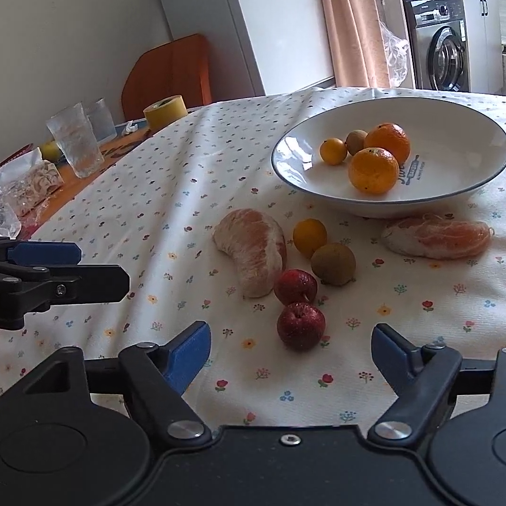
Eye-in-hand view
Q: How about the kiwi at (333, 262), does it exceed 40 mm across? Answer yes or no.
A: no
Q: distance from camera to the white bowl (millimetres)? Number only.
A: 291
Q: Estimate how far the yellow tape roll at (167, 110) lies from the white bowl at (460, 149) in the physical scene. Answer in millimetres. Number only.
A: 511
